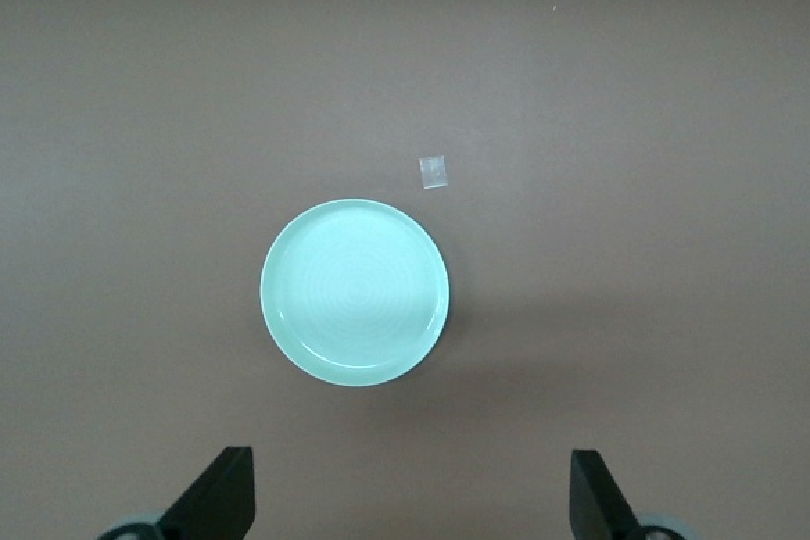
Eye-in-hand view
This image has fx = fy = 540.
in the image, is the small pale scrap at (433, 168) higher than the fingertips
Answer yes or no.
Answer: Yes.
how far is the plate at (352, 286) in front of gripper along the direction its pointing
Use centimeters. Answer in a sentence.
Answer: The approach depth from the fingertips to the plate at (352, 286) is about 37.1 centimeters.
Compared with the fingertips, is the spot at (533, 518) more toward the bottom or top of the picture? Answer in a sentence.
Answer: The spot at (533, 518) is nearer the bottom of the picture than the fingertips.
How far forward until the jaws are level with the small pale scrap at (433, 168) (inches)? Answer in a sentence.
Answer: In the pointing direction, the distance still to close between the jaws and the small pale scrap at (433, 168) is 14.8 inches.
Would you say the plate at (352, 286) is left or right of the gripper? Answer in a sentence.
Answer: Compared with the jaws, the plate at (352, 286) is off to the left.
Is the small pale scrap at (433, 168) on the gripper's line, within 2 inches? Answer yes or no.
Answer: No
